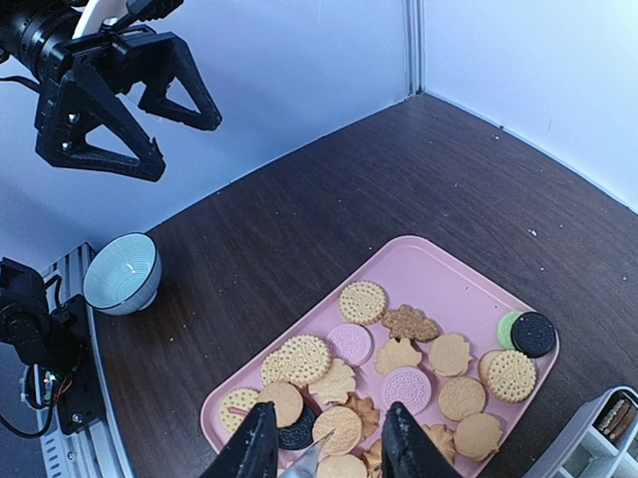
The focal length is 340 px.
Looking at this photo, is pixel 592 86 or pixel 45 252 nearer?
pixel 592 86

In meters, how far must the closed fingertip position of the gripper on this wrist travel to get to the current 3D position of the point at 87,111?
0.183

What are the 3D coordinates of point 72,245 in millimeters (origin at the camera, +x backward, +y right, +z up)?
(-463, -426, -15)

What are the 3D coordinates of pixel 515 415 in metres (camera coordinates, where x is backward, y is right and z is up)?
(-0.232, 0.166, -0.155)

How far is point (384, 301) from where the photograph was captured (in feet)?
1.078

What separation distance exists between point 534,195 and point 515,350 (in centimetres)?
24.4

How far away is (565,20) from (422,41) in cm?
31.2

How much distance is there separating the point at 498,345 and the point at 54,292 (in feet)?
1.937

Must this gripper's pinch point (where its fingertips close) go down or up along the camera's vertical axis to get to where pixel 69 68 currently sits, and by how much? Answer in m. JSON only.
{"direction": "up", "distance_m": 0.150}

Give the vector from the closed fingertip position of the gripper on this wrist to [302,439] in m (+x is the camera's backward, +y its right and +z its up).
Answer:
(-0.155, -0.020, -0.115)

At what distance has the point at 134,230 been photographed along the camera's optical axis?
1.702 feet

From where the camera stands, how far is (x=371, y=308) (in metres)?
0.326

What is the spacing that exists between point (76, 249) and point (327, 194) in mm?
433

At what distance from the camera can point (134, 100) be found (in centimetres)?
39.5

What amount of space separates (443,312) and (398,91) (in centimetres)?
52.2

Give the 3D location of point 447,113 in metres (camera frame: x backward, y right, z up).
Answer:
(-0.574, 0.229, 0.230)

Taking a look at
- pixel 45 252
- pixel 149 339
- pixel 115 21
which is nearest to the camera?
pixel 115 21

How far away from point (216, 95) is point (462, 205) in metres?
0.393

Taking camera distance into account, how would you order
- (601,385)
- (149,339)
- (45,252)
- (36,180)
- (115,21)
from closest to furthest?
(115,21)
(601,385)
(149,339)
(36,180)
(45,252)

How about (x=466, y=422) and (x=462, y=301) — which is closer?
(x=466, y=422)

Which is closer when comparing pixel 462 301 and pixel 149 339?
pixel 462 301

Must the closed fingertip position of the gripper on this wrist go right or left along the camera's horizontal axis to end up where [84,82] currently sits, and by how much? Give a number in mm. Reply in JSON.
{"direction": "left", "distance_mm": 127}

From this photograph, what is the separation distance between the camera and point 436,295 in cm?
33.4

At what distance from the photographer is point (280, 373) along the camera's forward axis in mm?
291

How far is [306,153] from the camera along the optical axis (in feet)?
1.763

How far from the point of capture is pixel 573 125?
0.419 meters

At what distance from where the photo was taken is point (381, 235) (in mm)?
402
